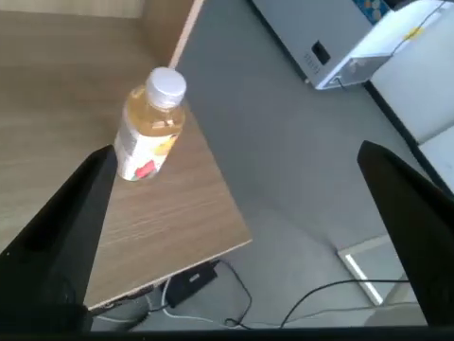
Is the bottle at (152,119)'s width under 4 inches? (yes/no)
yes
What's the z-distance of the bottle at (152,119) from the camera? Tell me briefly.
The estimated depth of the bottle at (152,119) from the camera is 33.5 centimeters.
